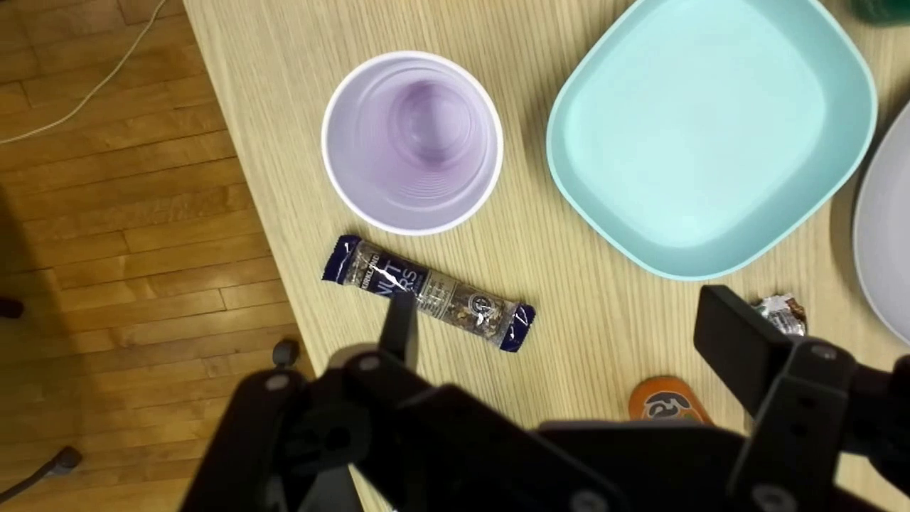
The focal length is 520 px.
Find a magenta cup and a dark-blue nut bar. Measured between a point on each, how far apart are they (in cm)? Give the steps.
Magenta cup: at (412, 143), depth ≈ 38.3 cm
Dark-blue nut bar: at (462, 306), depth ≈ 40.4 cm
Difference in the image plane ≈ 12.8 cm
Depth difference = 40.4 − 38.3 = 2.1 cm
Total distance = √(difference in the image plane² + depth difference²) = √(12.8² + 2.1²) = 13.0 cm
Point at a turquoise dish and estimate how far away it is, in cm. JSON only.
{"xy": [697, 128], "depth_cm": 37.0}
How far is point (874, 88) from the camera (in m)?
0.326
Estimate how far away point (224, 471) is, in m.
0.086
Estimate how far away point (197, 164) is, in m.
1.141
